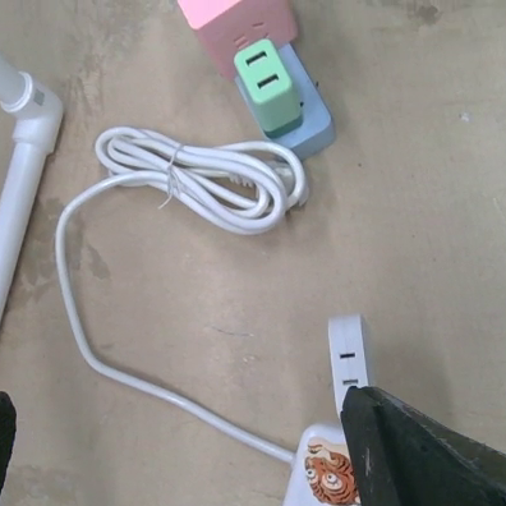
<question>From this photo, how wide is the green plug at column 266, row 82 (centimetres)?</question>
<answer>2.6 centimetres.</answer>
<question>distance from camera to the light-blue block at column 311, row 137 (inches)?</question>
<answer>13.9 inches.</answer>
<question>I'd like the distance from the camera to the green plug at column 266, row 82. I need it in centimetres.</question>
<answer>32.1 centimetres.</answer>
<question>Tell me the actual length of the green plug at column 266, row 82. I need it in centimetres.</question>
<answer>5.6 centimetres.</answer>
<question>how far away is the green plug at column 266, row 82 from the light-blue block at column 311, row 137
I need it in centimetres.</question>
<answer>5.1 centimetres.</answer>
